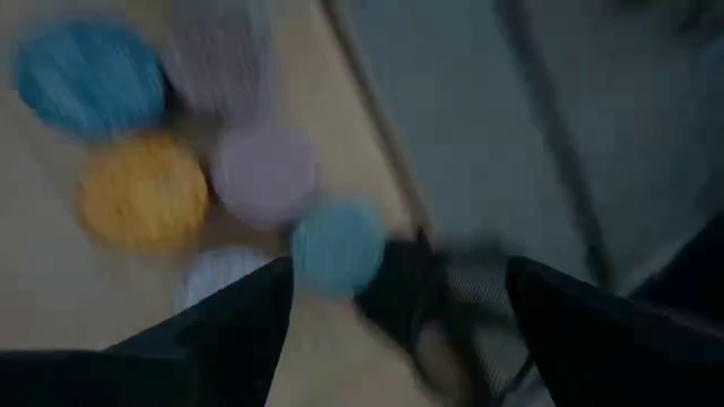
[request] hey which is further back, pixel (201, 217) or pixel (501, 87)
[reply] Pixel (501, 87)
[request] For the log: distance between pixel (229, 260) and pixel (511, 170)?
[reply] 115.1cm
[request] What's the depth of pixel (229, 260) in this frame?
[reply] 20.2cm
